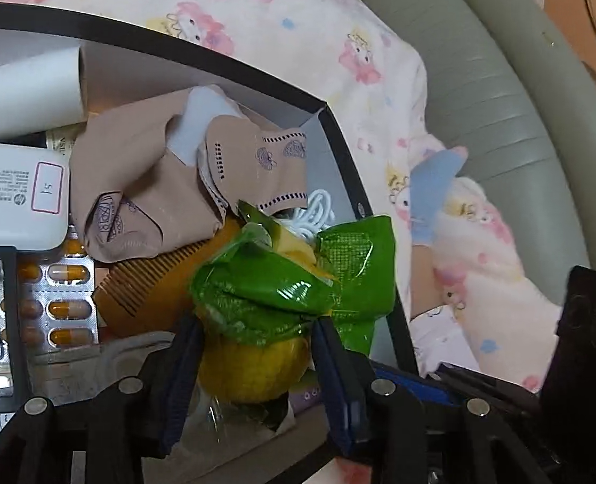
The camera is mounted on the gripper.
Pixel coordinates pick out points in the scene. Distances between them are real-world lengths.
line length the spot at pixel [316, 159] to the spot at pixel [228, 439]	22.0 centimetres
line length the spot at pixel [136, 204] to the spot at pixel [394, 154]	34.9 centimetres
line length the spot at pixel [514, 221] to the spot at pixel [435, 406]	64.0 centimetres
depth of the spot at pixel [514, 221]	56.4 centimetres
